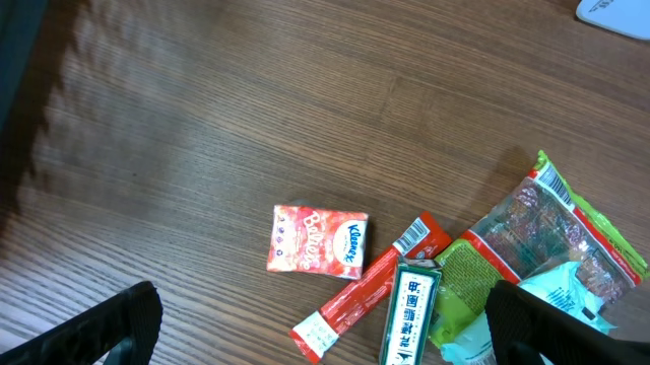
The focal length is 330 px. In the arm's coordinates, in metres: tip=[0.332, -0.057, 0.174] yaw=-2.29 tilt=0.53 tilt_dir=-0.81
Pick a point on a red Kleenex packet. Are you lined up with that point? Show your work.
Red Kleenex packet: at (317, 240)
Going straight down, the gripper lands at: (313, 241)
Gap right in the picture ≈ 0.003 m
Gap up in the picture ≈ 0.001 m
Picture right, in the arm's axes = (cos(yaw), sin(yaw)) = (cos(-2.29), sin(-2.29)) = (-0.659, -0.752)
Picture up, in the arm's axes = (-sin(yaw), cos(yaw)) = (0.752, -0.659)
Move = gap right × picture right + gap up × picture up = 0.003 × (-0.659, -0.752) + 0.001 × (0.752, -0.659) = (-0.001, -0.003) m
New position = tip + move = (0.332, -0.057) + (-0.001, -0.003) = (0.331, -0.060) m
Length of the move = √((-0.001)² + (-0.003)²) = 0.003 m
Lined up (within 0.02 m)? 0.003 < 0.02, so yes
